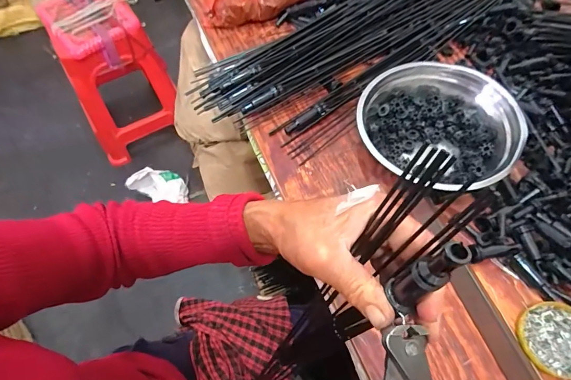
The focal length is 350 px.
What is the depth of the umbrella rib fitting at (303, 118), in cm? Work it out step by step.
Edges: (286, 134), (326, 105)
Physical size ≈ 8.0 cm
Apparent size = √((326 - 286)² + (134 - 105)²) = 49 px
Distance = focal length · physical size / apparent size = 350 · 8.0 / 49 = 57.1 cm
